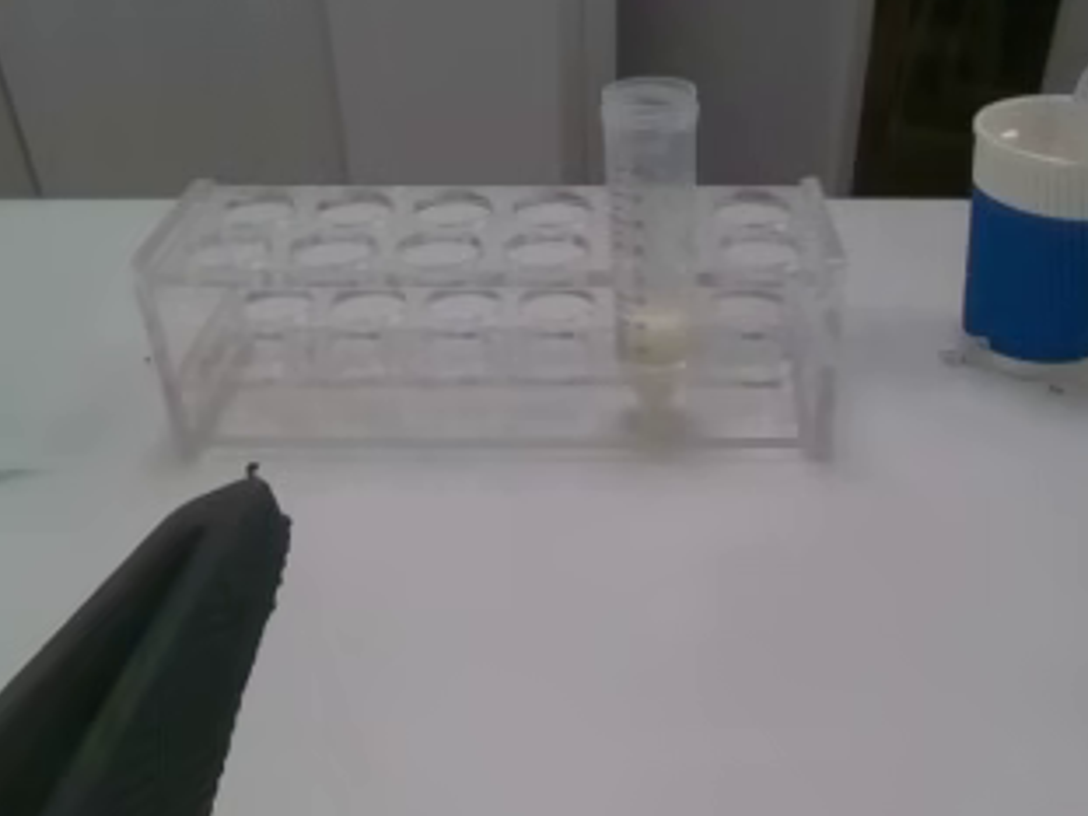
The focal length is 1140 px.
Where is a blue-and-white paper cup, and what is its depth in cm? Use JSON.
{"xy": [1075, 162], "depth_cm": 39.5}
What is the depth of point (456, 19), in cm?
111.1
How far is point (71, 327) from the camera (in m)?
0.492
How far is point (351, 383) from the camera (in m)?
0.425
